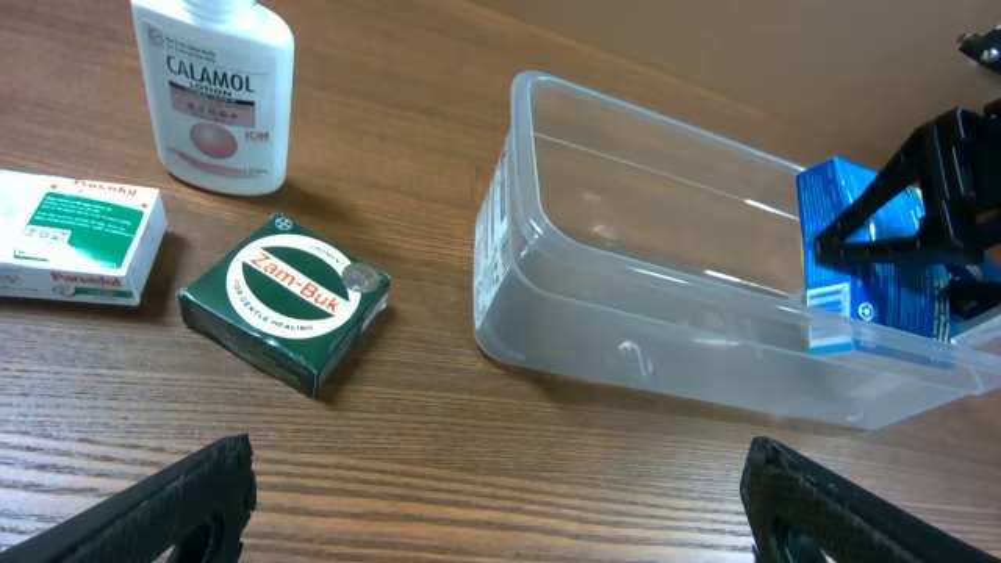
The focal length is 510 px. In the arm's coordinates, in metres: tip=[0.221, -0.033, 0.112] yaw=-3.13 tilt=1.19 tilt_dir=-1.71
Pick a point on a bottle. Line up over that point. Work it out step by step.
Bottle: pixel (216, 44)
Where the gripper would land: below the image
Gap right in the image ≈ -0.111 m
Gap up in the image ≈ 0.172 m
Image right, in the arm's axes = (cos(yaw), sin(yaw)) = (cos(-3.13), sin(-3.13)) = (-1.000, -0.012)
Image up, in the arm's axes = (-sin(yaw), cos(yaw)) = (0.012, -1.000)
Move = gap right · image right + gap up · image up = -0.111 · (-1.000, -0.012) + 0.172 · (0.012, -1.000) = (0.113, -0.171) m
New position = tip + move = (0.221, -0.033) + (0.113, -0.171) = (0.334, -0.204) m
Length of the move = √(0.113² + (-0.171)²) = 0.205 m
Already lined up (within 0.02 m)? 0.205 ≥ 0.02, so no
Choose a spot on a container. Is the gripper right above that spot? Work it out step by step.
Container: pixel (637, 286)
Where the gripper would land: below the image
Gap right in the image ≈ 0.076 m
Gap up in the image ≈ 0.099 m
Image right, in the arm's axes = (cos(yaw), sin(yaw)) = (cos(-3.13), sin(-3.13)) = (-1.000, -0.012)
Image up, in the arm's axes = (-sin(yaw), cos(yaw)) = (0.012, -1.000)
Move = gap right · image right + gap up · image up = 0.076 · (-1.000, -0.012) + 0.099 · (0.012, -1.000) = (-0.075, -0.100) m
New position = tip + move = (0.221, -0.033) + (-0.075, -0.100) = (0.146, -0.133) m
Length of the move = √((-0.075)² + (-0.100)²) = 0.125 m
Lined up (within 0.02 m)? 0.125 ≥ 0.02, so no
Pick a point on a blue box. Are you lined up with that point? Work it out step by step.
Blue box: pixel (892, 296)
Where the gripper would land: below the image
Gap right in the image ≈ 0.249 m
Gap up in the image ≈ 0.142 m
Image right, in the arm's axes = (cos(yaw), sin(yaw)) = (cos(-3.13), sin(-3.13)) = (-1.000, -0.012)
Image up, in the arm's axes = (-sin(yaw), cos(yaw)) = (0.012, -1.000)
Move = gap right · image right + gap up · image up = 0.249 · (-1.000, -0.012) + 0.142 · (0.012, -1.000) = (-0.247, -0.145) m
New position = tip + move = (0.221, -0.033) + (-0.247, -0.145) = (-0.026, -0.178) m
Length of the move = √((-0.247)² + (-0.145)²) = 0.286 m
Lined up (within 0.02 m)? 0.286 ≥ 0.02, so no
